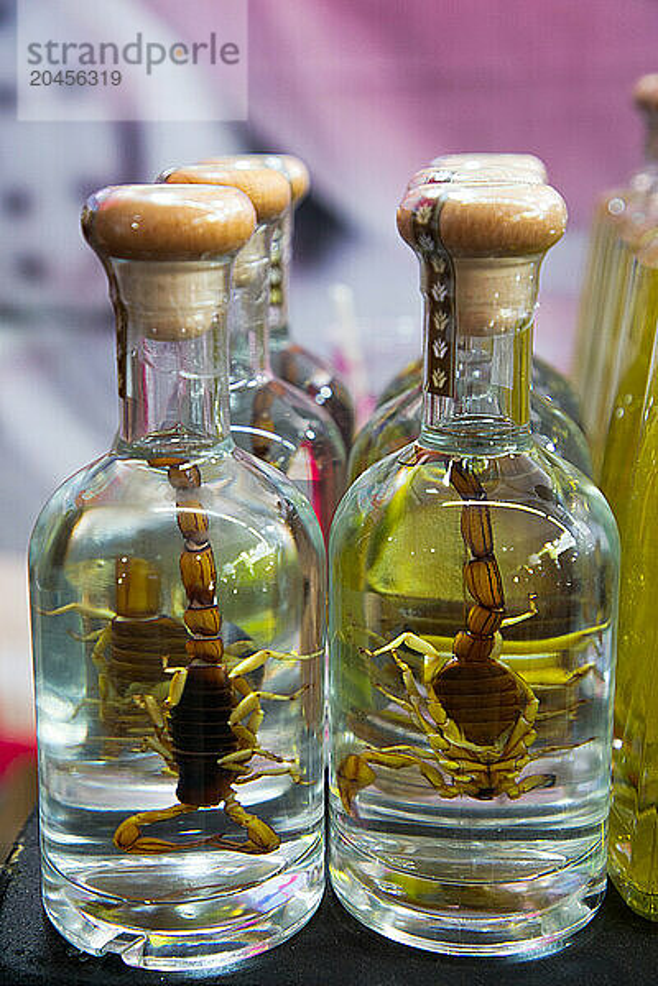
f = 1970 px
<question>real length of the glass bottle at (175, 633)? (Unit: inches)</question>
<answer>7.0 inches</answer>
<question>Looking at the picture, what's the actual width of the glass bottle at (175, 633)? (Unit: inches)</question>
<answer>2.5 inches</answer>
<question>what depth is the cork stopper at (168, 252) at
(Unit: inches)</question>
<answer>16.4 inches</answer>
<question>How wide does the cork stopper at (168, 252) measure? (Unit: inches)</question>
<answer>1.4 inches</answer>
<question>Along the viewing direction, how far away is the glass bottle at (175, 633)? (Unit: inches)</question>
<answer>17.3 inches</answer>
